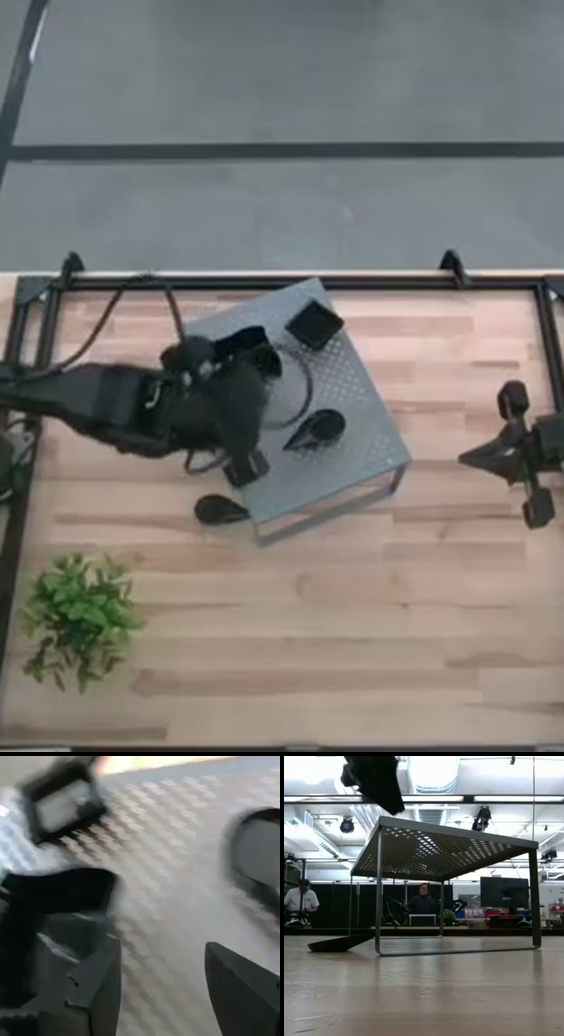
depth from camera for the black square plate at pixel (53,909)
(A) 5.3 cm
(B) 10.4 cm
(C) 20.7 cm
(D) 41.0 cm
(C)
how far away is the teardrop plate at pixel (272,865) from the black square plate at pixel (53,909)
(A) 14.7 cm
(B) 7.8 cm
(A)
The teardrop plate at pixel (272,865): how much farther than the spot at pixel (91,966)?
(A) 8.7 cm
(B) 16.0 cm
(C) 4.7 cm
(A)
